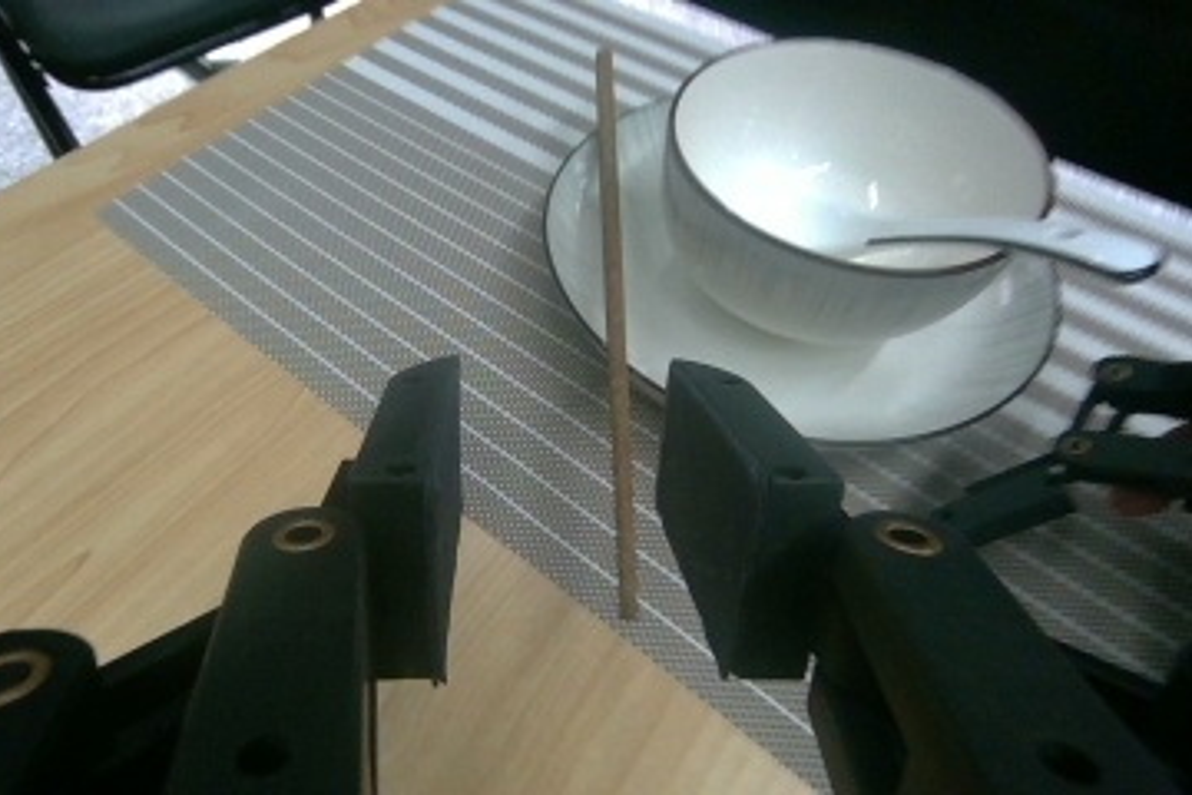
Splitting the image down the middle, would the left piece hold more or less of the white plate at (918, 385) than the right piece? less
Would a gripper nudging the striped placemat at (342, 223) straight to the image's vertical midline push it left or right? right
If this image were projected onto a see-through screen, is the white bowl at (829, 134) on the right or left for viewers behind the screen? left
